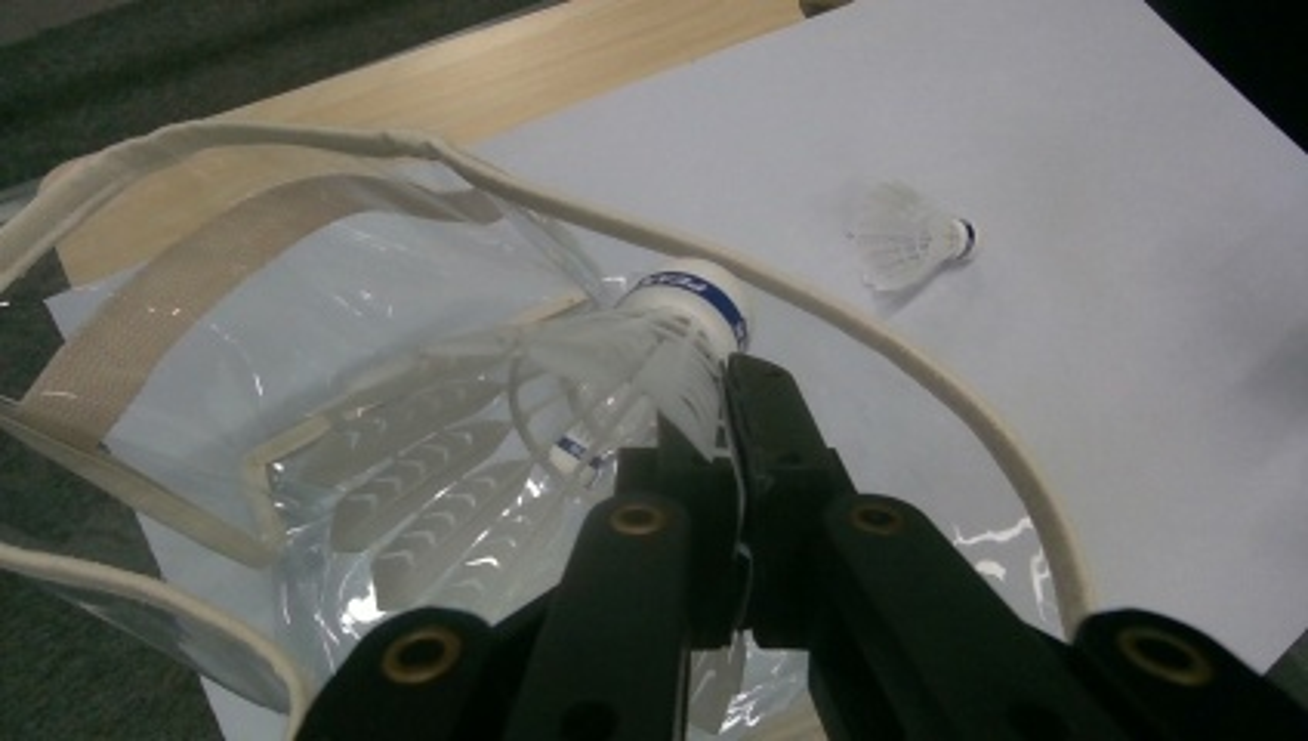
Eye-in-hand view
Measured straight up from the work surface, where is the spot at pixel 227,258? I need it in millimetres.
119
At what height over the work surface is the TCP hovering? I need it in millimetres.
243
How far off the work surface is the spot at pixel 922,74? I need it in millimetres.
0
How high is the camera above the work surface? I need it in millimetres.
349
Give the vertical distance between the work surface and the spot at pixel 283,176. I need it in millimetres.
130
